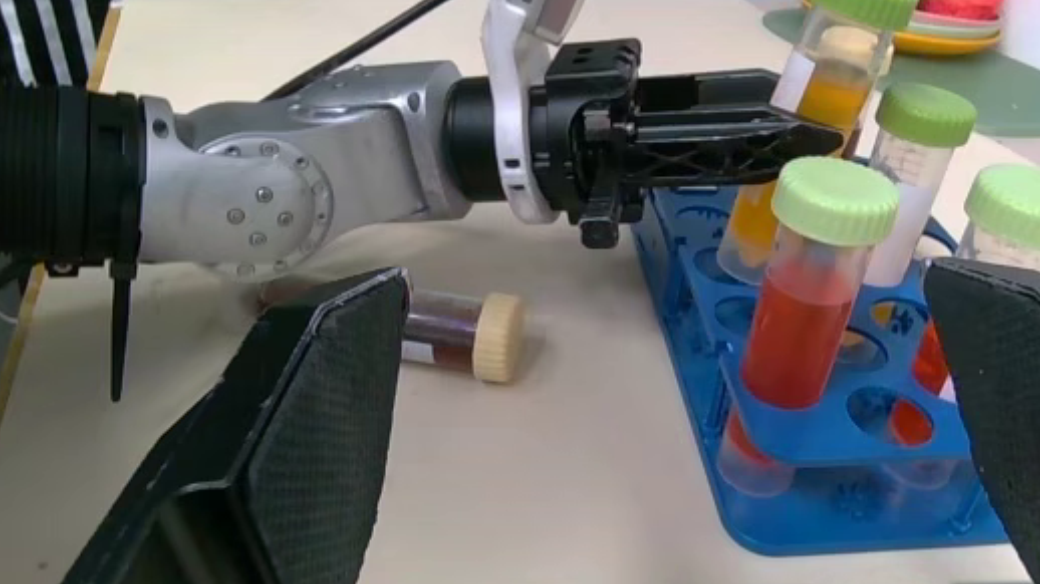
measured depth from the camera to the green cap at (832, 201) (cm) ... 20.3
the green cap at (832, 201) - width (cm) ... 3.1
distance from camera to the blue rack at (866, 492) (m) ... 0.261
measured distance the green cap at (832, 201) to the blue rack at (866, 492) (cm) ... 11.0
